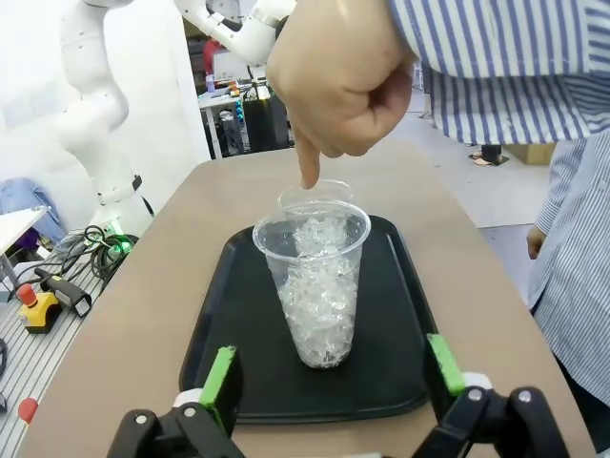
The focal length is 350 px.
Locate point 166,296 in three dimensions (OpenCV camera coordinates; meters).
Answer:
(-0.181, 0.077, 0.449)

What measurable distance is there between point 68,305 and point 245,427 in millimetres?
581

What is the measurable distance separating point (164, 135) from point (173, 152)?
4.32 inches

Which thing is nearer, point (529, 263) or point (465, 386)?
point (465, 386)

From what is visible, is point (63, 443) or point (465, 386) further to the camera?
point (63, 443)

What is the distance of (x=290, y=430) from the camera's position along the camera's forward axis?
0.263m

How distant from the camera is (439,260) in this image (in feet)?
1.385

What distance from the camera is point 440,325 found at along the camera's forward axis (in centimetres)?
33.3

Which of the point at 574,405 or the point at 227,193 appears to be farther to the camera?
the point at 227,193

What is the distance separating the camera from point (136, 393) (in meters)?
0.312

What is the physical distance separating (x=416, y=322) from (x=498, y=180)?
2672mm

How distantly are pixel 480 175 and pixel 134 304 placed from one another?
9.386 ft

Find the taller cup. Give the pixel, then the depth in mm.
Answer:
(314, 277), 248 mm

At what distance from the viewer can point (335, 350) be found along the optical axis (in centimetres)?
30.1

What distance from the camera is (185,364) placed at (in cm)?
32.8

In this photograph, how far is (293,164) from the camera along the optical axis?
0.807m

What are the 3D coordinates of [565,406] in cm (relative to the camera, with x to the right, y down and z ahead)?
(23.5, 14.7, 21.4)

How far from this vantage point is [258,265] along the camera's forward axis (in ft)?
1.560
